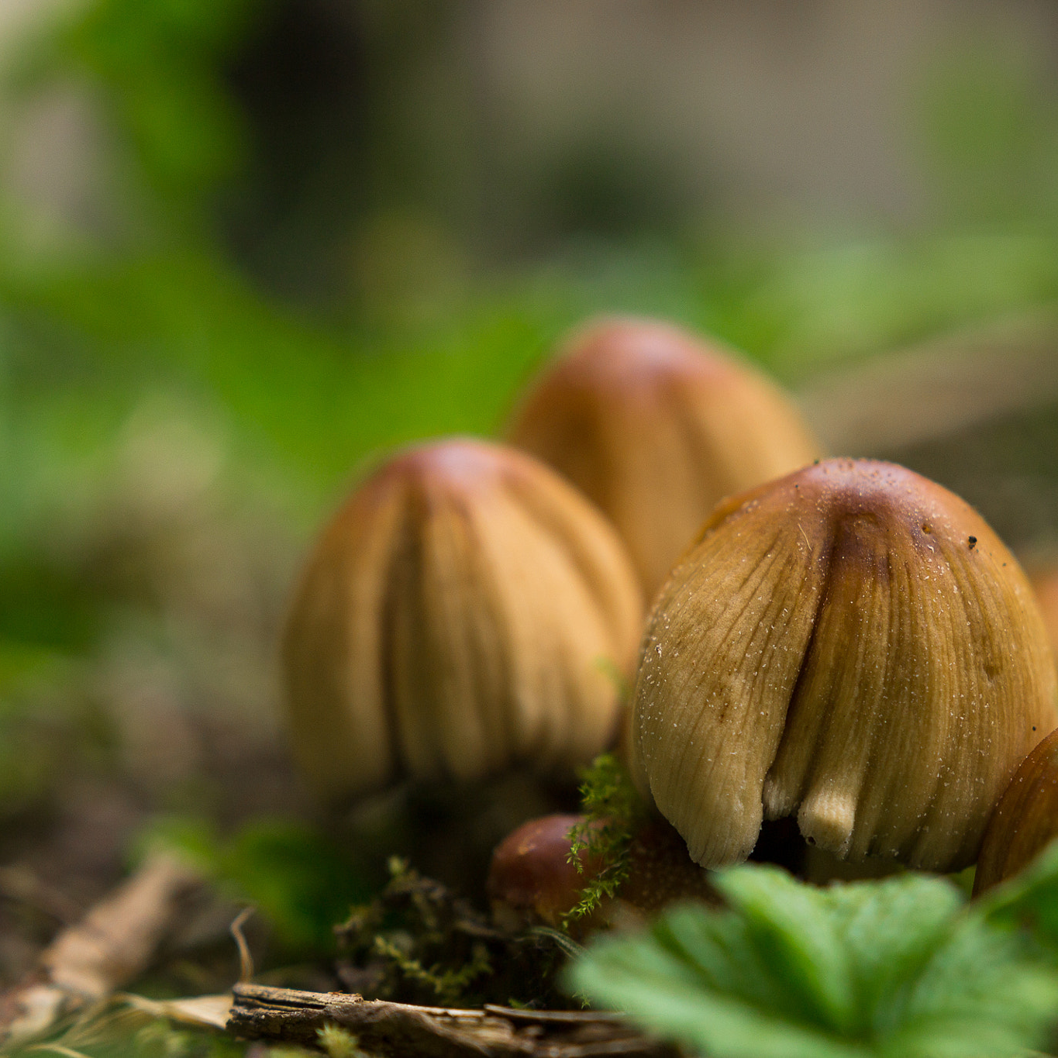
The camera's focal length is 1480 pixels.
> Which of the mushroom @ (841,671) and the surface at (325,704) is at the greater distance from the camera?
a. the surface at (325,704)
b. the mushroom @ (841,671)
a
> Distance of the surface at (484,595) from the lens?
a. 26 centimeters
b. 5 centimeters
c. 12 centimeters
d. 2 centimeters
c
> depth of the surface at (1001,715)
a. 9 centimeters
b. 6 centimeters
a
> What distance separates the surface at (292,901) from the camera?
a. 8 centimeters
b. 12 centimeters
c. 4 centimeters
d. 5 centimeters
b
